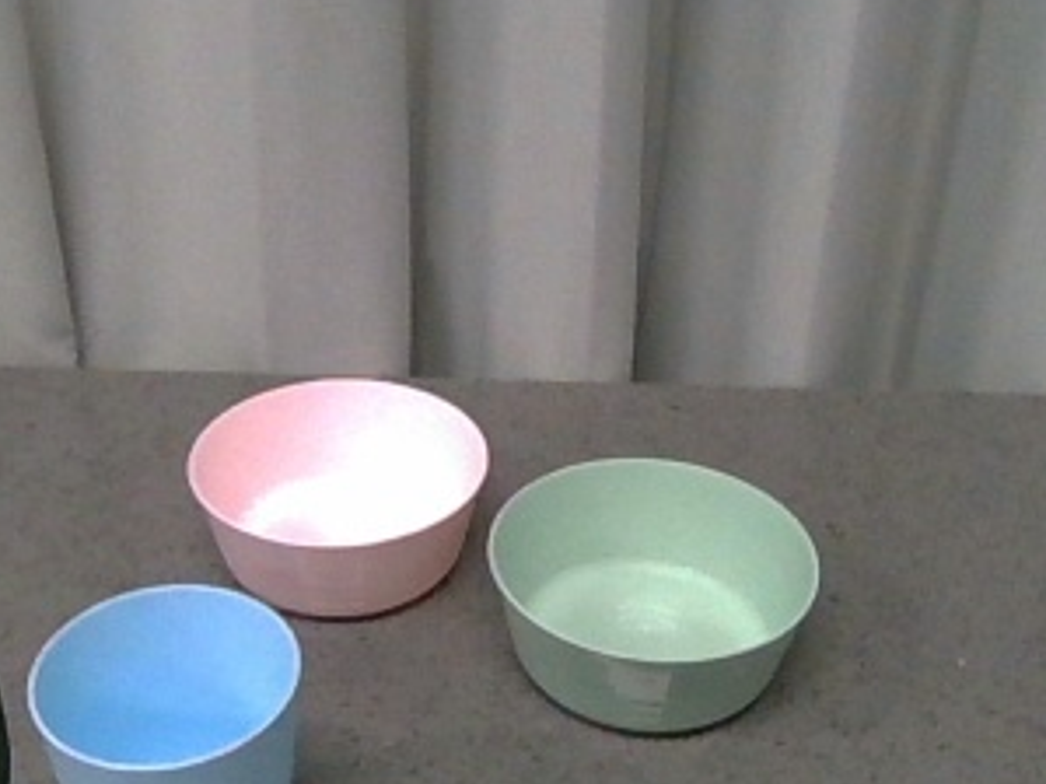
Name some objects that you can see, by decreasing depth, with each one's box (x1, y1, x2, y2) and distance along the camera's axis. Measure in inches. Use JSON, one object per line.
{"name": "pink bowl", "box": [189, 378, 490, 616], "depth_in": 24.1}
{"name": "green bowl", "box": [490, 458, 819, 735], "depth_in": 21.7}

